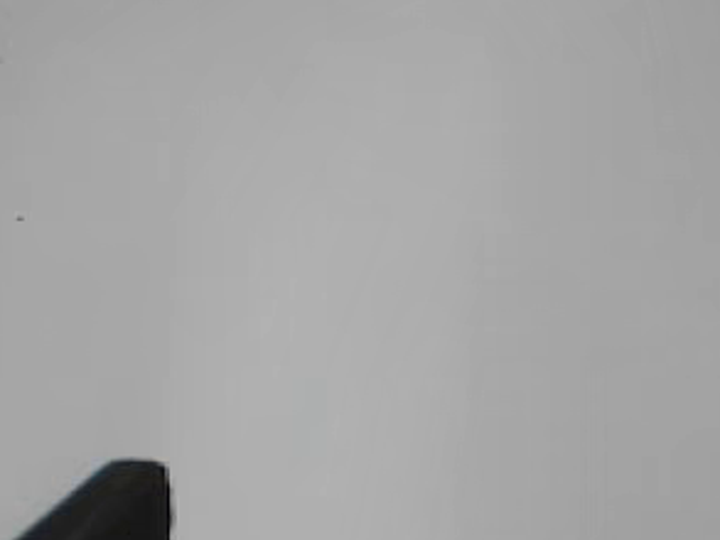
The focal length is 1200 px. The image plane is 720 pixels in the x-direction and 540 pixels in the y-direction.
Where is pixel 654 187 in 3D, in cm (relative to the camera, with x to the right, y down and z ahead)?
(11.3, -3.2, 45.6)

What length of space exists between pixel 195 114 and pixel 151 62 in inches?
1.35

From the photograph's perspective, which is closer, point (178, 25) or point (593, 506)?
point (593, 506)

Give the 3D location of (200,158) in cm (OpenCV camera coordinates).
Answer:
(-6.0, -4.2, 46.7)

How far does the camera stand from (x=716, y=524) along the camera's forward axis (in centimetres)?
37.1

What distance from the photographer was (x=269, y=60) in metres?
0.499

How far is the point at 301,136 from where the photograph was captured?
0.474 meters

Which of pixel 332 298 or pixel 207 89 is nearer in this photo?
pixel 332 298

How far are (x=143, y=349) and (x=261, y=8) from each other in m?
0.174

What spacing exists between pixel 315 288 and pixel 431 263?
1.67 inches

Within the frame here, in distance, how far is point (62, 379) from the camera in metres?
0.408

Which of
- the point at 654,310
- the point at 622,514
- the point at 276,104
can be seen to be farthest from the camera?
the point at 276,104

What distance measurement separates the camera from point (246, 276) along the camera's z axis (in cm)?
43.3

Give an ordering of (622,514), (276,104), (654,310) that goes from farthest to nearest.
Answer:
(276,104), (654,310), (622,514)

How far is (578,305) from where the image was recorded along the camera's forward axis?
423mm

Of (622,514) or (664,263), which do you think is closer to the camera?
(622,514)

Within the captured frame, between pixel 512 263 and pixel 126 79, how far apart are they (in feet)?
0.570

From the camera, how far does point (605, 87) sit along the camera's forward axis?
19.25 inches

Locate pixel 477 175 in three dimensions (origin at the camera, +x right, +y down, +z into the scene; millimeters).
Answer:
(45, -36, 461)

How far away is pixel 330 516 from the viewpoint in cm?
37.6

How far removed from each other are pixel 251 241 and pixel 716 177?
0.180m

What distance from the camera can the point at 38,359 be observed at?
1.355ft

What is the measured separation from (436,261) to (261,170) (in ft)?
0.256
